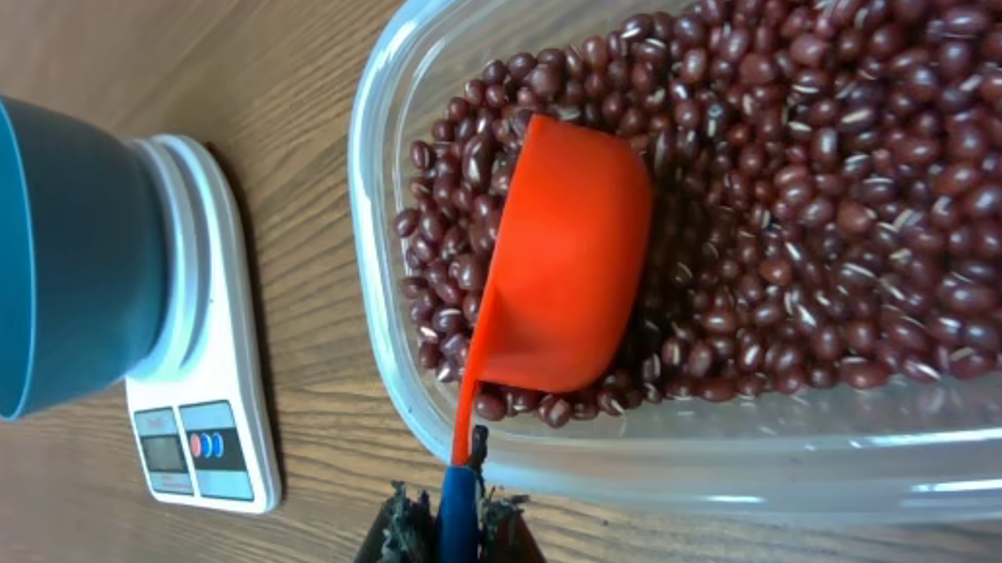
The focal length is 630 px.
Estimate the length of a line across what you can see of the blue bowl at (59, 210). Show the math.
Physical span ≈ 13.8 cm
Edges: (44, 110), (80, 395)
Apparent span = √((80 − 44)² + (395 − 110)²) = 287 px
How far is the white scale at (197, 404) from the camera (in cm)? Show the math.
Physical span ≈ 21.1 cm
Edges: (159, 136), (213, 507)
Apparent span = √((213 − 159)² + (507 − 136)²) = 375 px
Distance = focal length × physical span / apparent span = 630 × 21.1 / 375 = 35.4 cm
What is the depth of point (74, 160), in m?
0.29
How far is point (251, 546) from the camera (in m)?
0.36
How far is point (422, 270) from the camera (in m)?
0.16
